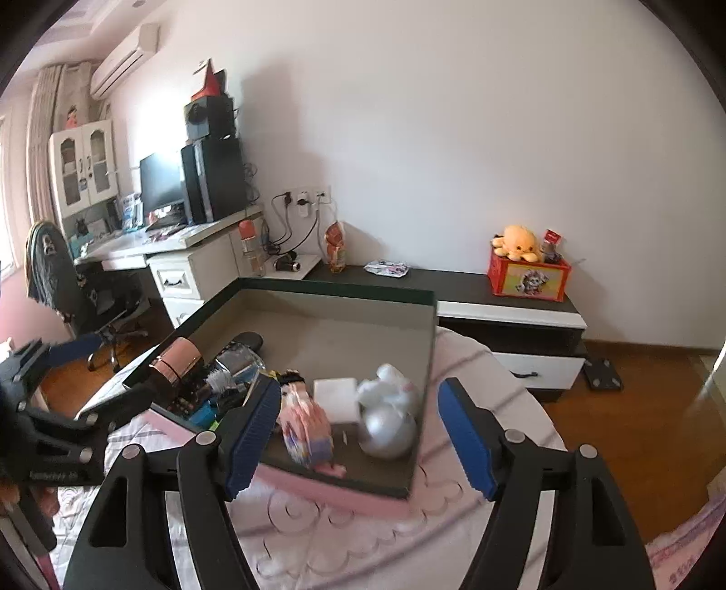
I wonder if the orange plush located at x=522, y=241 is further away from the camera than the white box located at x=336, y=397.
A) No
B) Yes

B) Yes

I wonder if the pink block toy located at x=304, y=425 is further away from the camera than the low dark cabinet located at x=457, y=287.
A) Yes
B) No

B) No

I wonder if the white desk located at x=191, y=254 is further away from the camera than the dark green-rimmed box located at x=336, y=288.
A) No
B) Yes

B) Yes

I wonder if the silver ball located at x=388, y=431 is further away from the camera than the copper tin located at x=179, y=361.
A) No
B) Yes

A) No

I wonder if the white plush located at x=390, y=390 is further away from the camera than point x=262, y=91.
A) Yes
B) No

B) No

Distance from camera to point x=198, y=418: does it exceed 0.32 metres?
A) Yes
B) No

B) No

